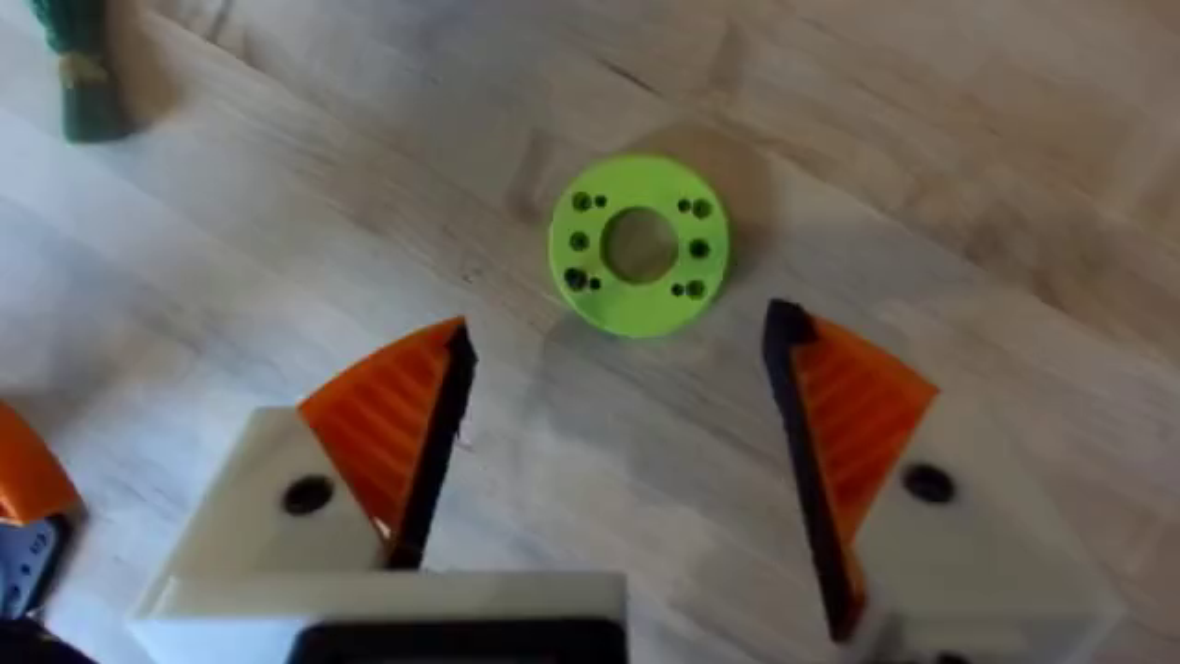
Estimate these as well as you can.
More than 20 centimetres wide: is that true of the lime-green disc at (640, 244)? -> No
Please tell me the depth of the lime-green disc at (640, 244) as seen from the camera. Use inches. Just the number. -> 13.2
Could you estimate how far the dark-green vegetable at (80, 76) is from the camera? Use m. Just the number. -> 0.356
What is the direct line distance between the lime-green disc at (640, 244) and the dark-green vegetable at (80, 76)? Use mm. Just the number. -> 309
